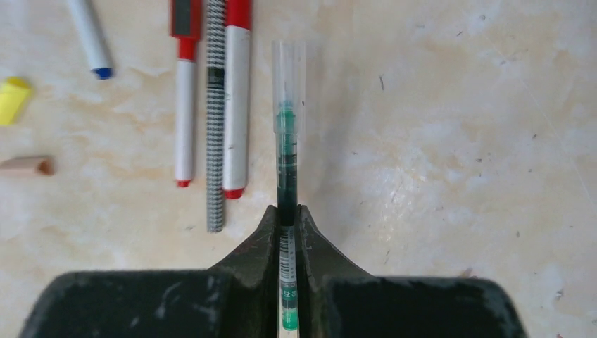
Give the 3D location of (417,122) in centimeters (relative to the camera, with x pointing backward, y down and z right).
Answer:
(-16.2, -2.6, 6.4)

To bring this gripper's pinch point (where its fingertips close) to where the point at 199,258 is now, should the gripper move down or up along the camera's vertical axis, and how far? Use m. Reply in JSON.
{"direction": "down", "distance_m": 0.035}

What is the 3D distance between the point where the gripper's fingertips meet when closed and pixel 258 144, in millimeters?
48

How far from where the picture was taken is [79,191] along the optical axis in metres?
0.196

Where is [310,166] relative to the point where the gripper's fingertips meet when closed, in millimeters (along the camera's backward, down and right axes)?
(-25, -23, 10)

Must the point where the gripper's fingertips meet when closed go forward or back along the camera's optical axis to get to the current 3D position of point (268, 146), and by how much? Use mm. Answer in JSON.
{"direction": "forward", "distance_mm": 26}

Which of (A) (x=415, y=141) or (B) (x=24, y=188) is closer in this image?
(A) (x=415, y=141)

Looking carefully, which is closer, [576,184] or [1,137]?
[576,184]

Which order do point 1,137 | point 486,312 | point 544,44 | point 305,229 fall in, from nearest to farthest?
point 486,312 → point 305,229 → point 544,44 → point 1,137

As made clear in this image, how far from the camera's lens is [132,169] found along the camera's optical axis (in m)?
0.188

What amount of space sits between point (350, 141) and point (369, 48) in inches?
1.94

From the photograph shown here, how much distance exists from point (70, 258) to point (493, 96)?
11.08 inches

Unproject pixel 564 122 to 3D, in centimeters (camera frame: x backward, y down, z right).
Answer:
(-15.3, -2.5, 13.6)

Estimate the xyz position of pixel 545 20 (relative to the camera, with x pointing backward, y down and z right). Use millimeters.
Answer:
(-145, -73, 119)

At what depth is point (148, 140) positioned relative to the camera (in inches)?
7.20

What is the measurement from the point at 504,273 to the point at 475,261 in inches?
0.70

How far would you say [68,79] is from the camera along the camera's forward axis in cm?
18.1

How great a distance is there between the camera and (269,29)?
16.2cm

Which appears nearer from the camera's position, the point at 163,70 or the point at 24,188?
the point at 163,70

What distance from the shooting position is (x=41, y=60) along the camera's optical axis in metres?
0.181

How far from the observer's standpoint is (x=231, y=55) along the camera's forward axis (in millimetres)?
157

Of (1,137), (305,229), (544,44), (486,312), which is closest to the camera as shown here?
(486,312)

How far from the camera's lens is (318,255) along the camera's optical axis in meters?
0.086

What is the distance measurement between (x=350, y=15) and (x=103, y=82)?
0.482 feet

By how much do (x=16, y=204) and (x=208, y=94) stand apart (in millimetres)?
161

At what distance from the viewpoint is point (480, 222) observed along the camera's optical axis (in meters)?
0.169

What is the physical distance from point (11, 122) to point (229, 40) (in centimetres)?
15.3
